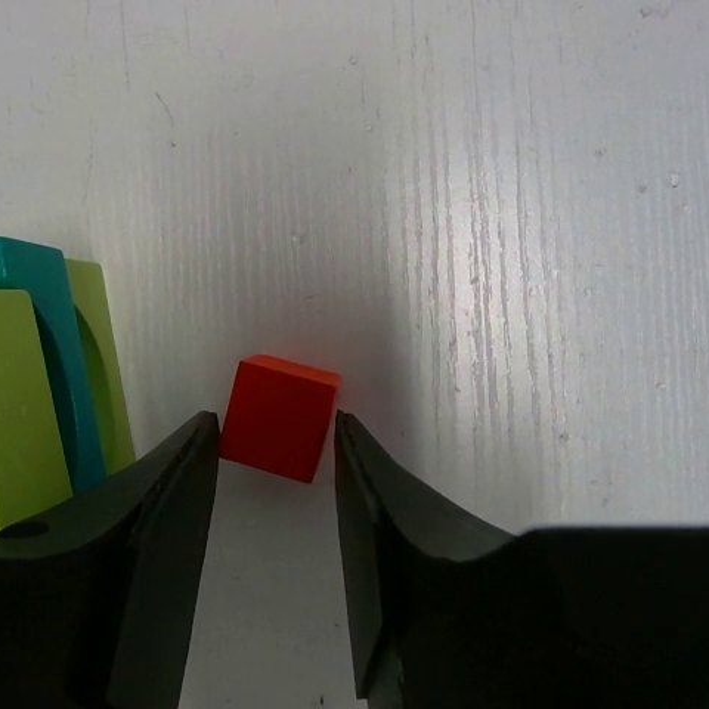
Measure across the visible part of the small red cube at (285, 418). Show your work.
Physical span ≈ 2.5 cm
Edge pixels: (229, 403), (329, 430)
Span in the image = √((329 − 229)² + (430 − 403)²) = 104 px
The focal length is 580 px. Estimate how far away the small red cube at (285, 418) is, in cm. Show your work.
Depth = focal length × physical span ÷ span in the image = 580 × 2.5 ÷ 104 = 13.9 cm
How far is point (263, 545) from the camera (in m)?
0.168
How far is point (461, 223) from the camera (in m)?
0.154
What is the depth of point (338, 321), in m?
0.161
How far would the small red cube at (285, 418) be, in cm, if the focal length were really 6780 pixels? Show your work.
Depth = focal length × physical span ÷ span in the image = 6780 × 2.5 ÷ 104 = 163.0 cm
